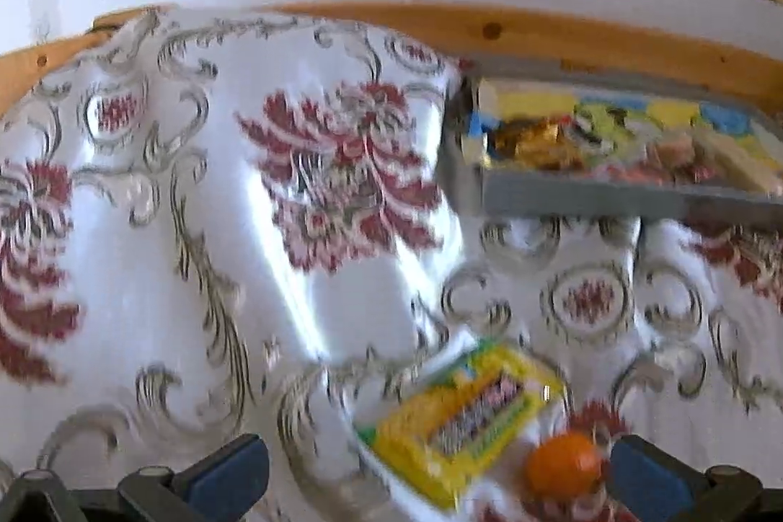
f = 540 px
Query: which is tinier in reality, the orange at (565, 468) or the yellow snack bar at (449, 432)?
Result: orange
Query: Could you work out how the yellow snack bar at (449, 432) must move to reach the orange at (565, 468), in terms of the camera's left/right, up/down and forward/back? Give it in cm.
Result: 5.6 right, 1.8 down and 0.7 back
